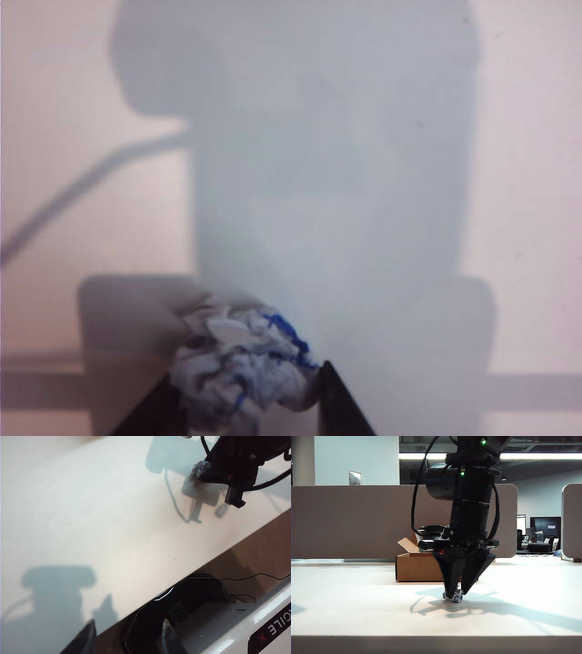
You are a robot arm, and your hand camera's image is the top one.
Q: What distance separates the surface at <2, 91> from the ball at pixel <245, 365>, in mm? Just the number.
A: 88
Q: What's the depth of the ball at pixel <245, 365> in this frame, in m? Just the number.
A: 0.097
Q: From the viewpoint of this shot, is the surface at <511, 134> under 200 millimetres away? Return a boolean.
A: true
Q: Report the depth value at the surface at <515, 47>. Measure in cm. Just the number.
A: 9.9
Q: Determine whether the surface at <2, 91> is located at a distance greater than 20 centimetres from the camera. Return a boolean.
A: false
